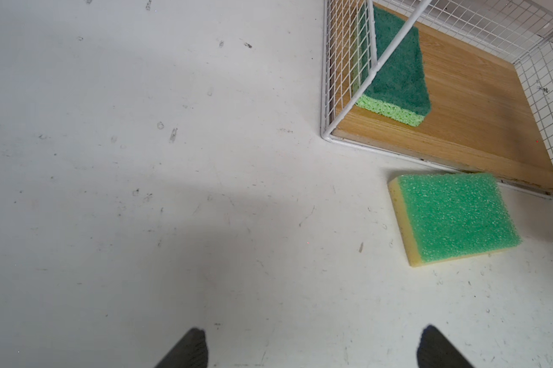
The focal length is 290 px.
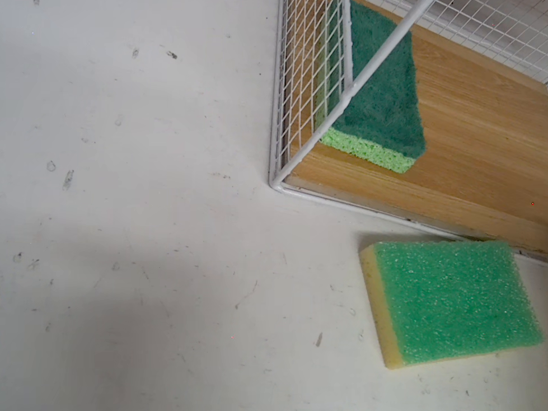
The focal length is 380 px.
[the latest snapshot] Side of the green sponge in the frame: right.
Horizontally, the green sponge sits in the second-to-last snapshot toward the right.
